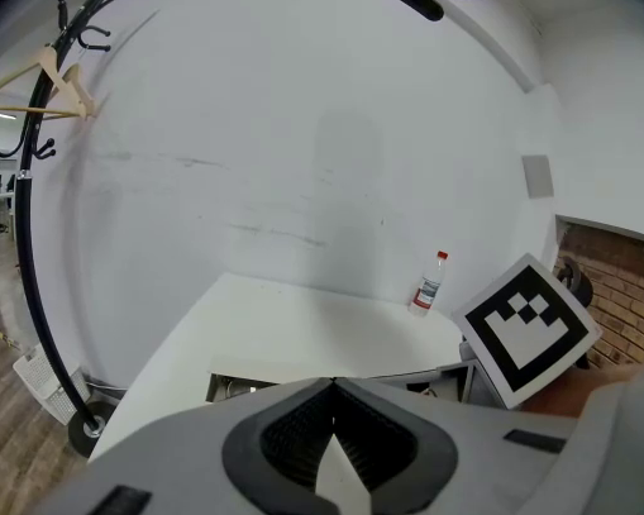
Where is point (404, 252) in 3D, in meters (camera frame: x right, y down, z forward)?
(0.286, -0.021, 0.632)

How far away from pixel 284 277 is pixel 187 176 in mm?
412

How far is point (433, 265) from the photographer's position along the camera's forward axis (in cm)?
57.1

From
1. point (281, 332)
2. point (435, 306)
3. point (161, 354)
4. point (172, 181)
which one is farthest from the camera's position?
point (435, 306)

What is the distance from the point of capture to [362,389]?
0.082 m

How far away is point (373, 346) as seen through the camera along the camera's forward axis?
0.367 meters

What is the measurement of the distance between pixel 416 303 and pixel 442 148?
1.846ft

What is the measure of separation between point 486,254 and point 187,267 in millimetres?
1183

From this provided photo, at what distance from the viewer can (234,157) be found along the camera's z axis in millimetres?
488

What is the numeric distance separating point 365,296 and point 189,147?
28.36 inches

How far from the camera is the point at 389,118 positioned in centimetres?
52.8

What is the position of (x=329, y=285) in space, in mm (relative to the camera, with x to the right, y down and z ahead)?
(24, 89, 608)

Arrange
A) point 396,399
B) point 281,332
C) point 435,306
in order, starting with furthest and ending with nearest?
point 435,306 → point 281,332 → point 396,399

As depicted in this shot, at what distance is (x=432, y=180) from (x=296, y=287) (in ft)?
1.930

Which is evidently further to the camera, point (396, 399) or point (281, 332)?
point (281, 332)

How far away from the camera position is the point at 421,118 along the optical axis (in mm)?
542

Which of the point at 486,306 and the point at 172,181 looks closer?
the point at 486,306

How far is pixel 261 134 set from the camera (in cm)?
48.7

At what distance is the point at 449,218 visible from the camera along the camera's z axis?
637mm

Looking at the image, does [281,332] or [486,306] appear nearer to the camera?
[486,306]

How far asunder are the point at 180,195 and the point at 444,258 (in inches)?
32.63

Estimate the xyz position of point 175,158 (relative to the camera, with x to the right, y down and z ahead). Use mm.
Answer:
(-422, -293, 455)

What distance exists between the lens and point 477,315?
8.6 cm
